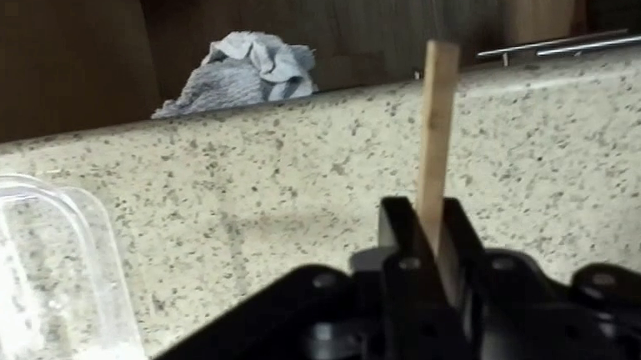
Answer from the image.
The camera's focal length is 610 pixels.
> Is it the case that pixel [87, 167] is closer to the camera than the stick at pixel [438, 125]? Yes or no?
No
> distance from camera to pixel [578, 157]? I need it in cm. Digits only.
38.1
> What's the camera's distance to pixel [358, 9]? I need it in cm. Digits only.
115.7
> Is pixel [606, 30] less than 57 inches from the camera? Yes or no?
Yes
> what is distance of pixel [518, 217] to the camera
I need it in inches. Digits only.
15.3
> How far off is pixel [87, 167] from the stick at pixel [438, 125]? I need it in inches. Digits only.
12.4
